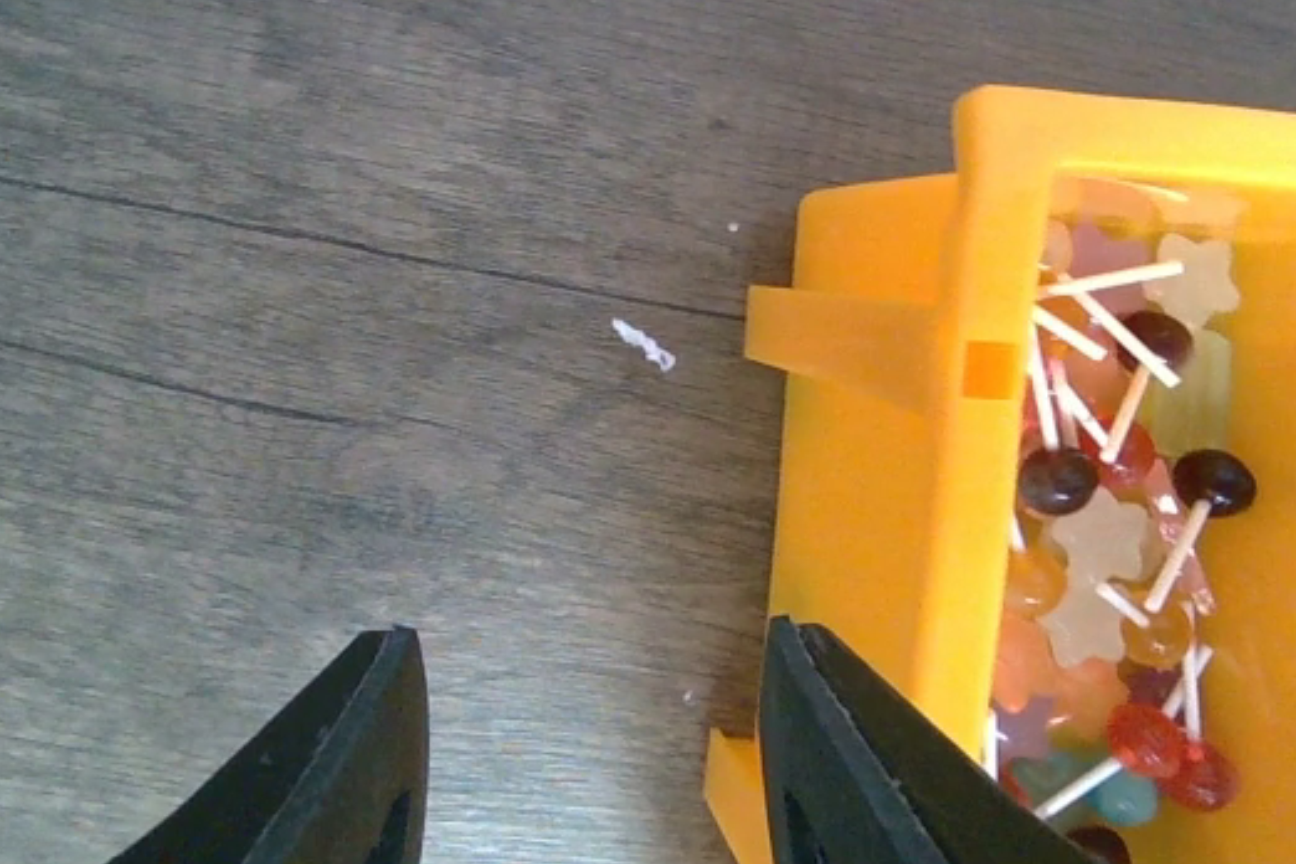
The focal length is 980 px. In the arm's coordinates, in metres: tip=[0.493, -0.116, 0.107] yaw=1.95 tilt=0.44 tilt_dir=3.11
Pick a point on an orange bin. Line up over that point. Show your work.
Orange bin: at (897, 331)
Going straight down, the gripper lands at: (508, 492)
Gap right in the picture ~ 0.046 m
Gap up in the picture ~ 0.032 m
Picture right, in the arm's axes = (cos(yaw), sin(yaw)) = (cos(1.95), sin(1.95)) = (-0.370, 0.929)
Picture up, in the arm's axes = (-sin(yaw), cos(yaw)) = (-0.929, -0.370)
Move = gap right * picture right + gap up * picture up = 0.046 * (-0.370, 0.929) + 0.032 * (-0.929, -0.370) = (-0.047, 0.031) m
Goal = tip + move = (0.493, -0.116) + (-0.047, 0.031) = (0.446, -0.085) m
Length of the move = sqrt((-0.047)**2 + 0.031**2) = 0.056 m
Lined up to begin with (within 0.02 m)? 0.056 >= 0.02, so no
